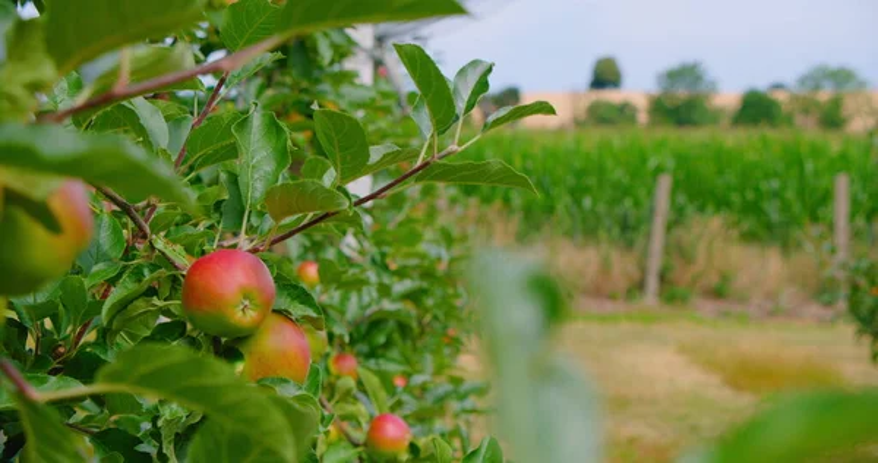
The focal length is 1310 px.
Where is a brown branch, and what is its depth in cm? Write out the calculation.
Position in the image: (167, 79)
Edge pixels: (41, 120), (281, 41)
Size in pixels = sqrt((281 - 41)^2 + (120 - 41)^2) = 253 px
Actual size ≈ 16.1 cm
Distance from the camera = focal length * actual size / size in pixels = 1310 * 16.1 / 253 = 83.4 cm
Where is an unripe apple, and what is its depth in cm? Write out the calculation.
Position in the image: (227, 293)
Edge pixels: (183, 304), (272, 282)
Size in pixels = sqrt((272 - 183)^2 + (304 - 282)^2) = 92 px
Actual size ≈ 6.3 cm
Distance from the camera = focal length * actual size / size in pixels = 1310 * 6.3 / 92 = 89.7 cm
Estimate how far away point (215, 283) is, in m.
0.900
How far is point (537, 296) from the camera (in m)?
0.780
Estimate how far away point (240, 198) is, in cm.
94.7
